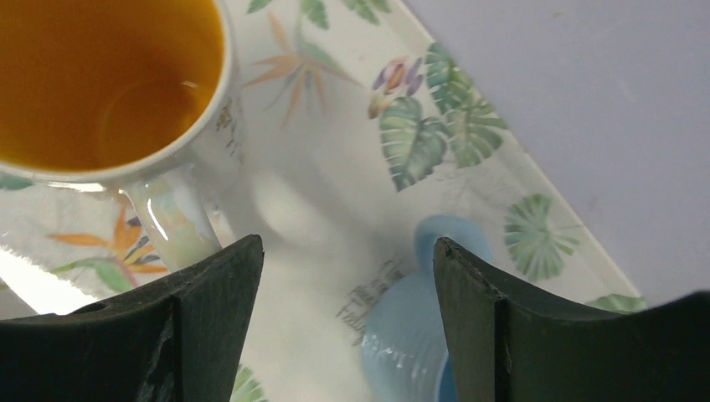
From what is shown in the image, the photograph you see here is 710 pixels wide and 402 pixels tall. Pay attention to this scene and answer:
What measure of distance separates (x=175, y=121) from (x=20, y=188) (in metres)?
0.088

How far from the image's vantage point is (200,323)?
9.3 cm

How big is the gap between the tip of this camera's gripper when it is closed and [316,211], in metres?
0.094

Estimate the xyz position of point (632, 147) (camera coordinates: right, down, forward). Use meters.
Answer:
(0.165, -0.031, 0.219)

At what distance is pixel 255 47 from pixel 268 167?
0.267 feet

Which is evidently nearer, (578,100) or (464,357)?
(464,357)

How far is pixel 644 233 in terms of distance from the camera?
258 mm

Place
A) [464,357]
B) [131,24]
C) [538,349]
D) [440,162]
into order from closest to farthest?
1. [538,349]
2. [464,357]
3. [131,24]
4. [440,162]

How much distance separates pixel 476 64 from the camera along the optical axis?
0.258m

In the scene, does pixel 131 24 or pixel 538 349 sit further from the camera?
pixel 131 24

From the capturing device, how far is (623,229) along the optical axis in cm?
26.9

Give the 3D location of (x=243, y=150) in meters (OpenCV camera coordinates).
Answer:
(-0.075, -0.031, 0.231)

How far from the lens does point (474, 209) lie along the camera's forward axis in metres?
0.275

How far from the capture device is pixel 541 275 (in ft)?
0.947

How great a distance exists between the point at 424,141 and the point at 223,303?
7.76 inches

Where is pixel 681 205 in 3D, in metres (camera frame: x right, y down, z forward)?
(0.198, 0.004, 0.223)

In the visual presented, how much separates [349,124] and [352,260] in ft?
0.306

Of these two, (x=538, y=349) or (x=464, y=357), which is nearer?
(x=538, y=349)

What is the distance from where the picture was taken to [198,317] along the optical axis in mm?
92

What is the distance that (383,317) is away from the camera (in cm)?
23.9

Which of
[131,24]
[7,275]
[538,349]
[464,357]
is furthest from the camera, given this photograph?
[7,275]

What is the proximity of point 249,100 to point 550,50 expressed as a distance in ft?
0.615

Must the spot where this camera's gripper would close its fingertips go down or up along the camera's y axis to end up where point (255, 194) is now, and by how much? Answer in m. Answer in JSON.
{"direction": "up", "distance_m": 0.022}

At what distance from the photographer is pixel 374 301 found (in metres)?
0.245

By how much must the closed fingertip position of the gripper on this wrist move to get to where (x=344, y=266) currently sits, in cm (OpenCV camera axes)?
(-0.6, 2.6, 9.2)

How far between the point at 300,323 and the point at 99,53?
0.183 meters

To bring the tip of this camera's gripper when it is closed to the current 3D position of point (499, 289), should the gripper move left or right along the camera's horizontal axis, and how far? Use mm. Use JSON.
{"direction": "right", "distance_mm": 39}
